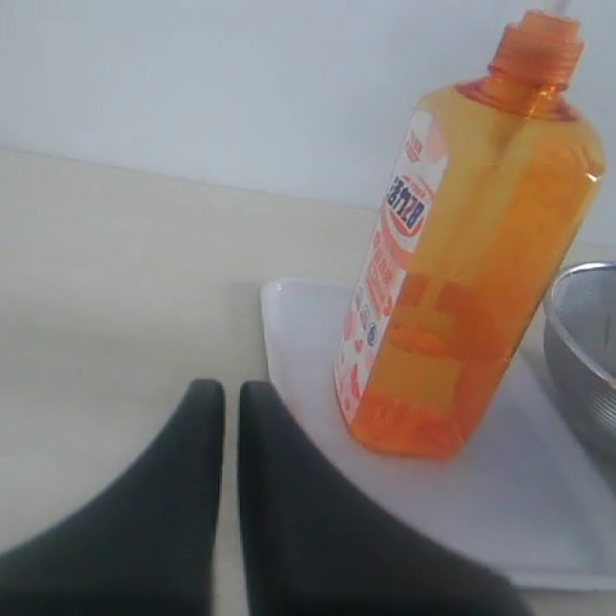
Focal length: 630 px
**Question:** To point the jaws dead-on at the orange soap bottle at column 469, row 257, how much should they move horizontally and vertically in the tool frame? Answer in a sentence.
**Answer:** Shift 10.4 cm right and 2.2 cm down.

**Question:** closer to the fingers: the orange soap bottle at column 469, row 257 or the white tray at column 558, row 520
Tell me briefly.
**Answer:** The orange soap bottle.

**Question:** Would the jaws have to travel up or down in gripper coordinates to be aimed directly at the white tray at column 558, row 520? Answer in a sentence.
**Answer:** You'd move down.

